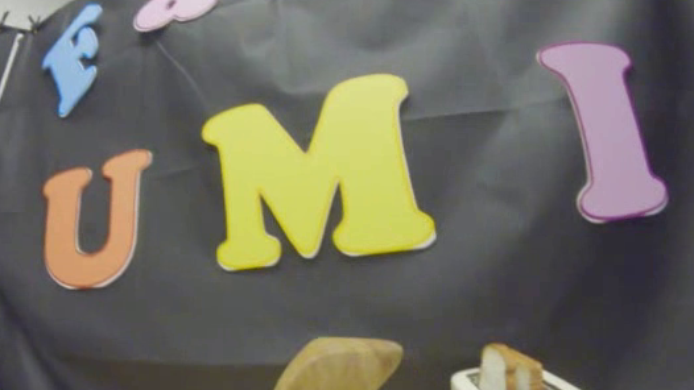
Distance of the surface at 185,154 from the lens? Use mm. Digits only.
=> 773
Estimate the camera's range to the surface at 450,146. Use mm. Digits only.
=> 616
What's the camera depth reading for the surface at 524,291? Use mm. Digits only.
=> 555
